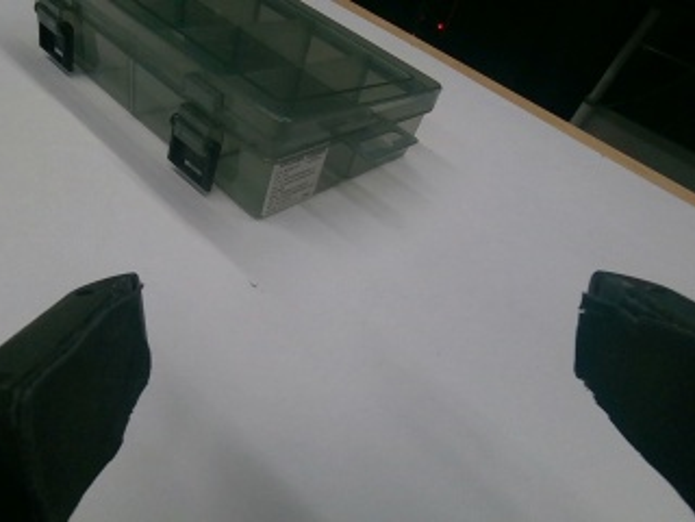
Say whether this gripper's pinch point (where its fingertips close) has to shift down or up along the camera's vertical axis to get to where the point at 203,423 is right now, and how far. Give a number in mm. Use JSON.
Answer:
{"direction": "down", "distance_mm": 41}

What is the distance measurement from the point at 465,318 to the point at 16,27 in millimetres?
299

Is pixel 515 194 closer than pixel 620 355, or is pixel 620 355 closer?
pixel 620 355

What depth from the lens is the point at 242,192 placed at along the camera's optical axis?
205 mm

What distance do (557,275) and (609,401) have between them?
0.592 feet

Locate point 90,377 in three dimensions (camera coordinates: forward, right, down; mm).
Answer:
(67, -38, 17)

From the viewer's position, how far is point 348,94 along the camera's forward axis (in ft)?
0.700

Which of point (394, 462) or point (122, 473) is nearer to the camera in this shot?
point (122, 473)

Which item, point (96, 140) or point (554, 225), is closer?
point (96, 140)

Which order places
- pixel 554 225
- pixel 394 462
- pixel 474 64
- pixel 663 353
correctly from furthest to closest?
pixel 474 64
pixel 554 225
pixel 394 462
pixel 663 353

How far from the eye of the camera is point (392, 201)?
254 mm

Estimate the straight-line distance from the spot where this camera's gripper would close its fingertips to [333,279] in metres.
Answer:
0.085

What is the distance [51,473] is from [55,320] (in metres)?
0.022

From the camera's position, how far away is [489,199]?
28.9 cm

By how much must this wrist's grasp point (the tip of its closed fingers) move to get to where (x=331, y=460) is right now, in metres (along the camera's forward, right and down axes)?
(0.029, -0.007, 0.053)

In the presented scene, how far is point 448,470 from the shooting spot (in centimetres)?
15.2

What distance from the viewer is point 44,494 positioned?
5.7cm

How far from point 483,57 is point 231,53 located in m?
1.685

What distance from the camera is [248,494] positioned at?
128mm

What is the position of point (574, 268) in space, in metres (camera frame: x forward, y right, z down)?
(0.263, 0.123, 0.004)

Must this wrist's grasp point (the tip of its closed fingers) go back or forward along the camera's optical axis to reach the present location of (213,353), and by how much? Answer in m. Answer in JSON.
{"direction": "forward", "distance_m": 0.042}

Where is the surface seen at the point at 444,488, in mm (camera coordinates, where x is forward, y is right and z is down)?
(147, 30, 70)

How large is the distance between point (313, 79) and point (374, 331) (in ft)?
0.432

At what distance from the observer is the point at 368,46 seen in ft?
0.928

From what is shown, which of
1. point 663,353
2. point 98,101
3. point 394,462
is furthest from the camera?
point 98,101

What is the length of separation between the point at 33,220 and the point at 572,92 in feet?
5.561

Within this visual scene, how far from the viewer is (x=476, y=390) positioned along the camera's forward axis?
0.588 ft
